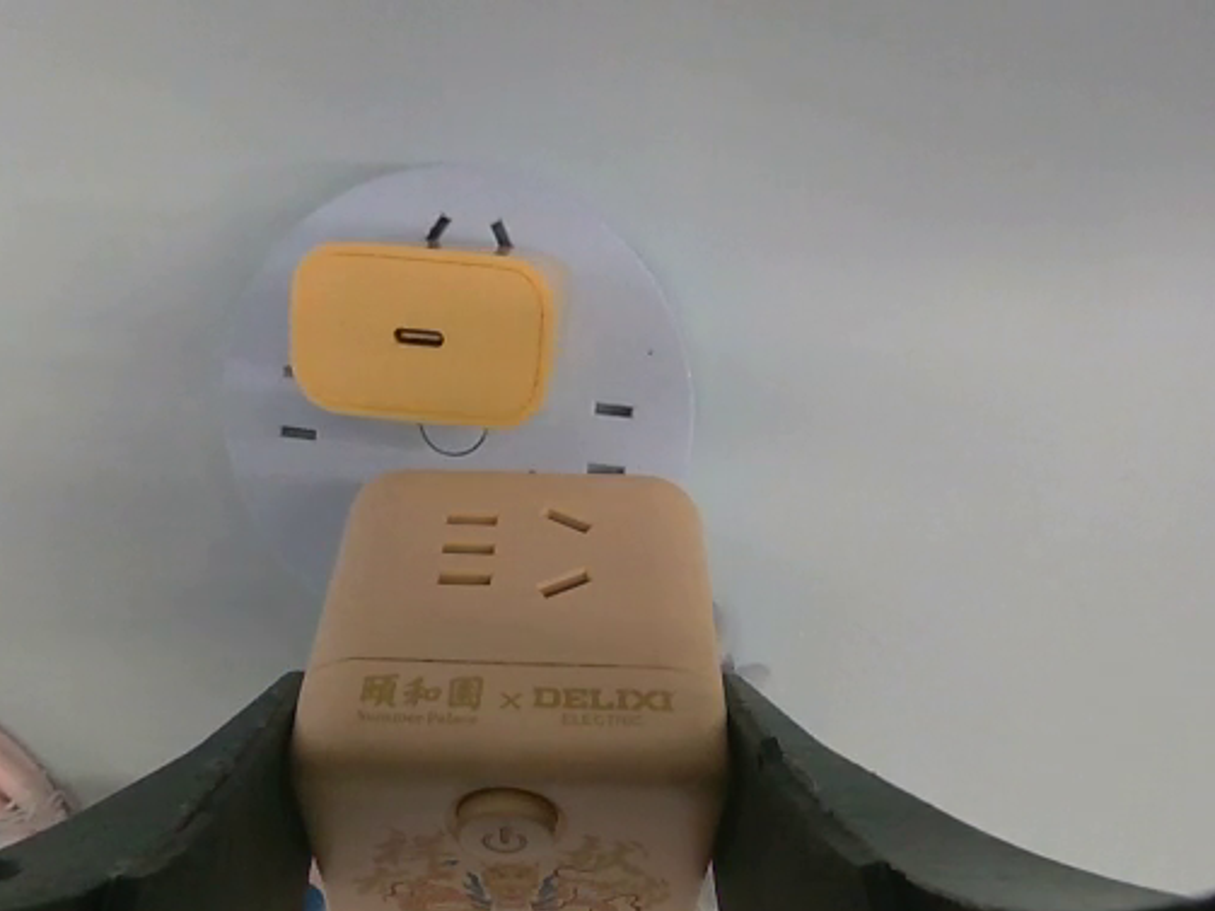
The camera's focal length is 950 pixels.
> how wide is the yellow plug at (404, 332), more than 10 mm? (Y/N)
Y
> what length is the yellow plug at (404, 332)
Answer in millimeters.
42
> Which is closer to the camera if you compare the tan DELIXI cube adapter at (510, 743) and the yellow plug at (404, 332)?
tan DELIXI cube adapter
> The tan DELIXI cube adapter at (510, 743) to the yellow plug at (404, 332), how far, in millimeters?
71
